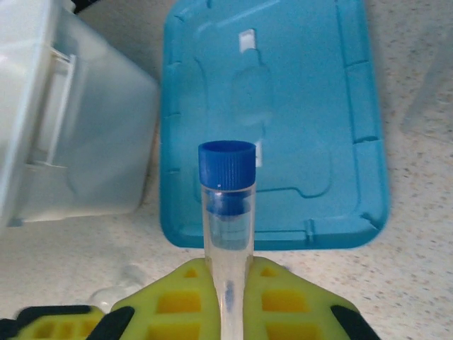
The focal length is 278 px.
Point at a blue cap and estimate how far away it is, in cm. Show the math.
Pixel: (226, 166)
Opposite edges: (199, 165), (255, 165)
Size in the image = 255 - 199 = 56 px
True size: about 1.5 cm
Distance from the camera = focal length * true size / size in the image = 278 * 1.5 / 56 = 7.4 cm
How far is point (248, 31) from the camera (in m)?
0.324
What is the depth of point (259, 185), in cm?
29.1
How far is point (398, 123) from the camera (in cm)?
24.1
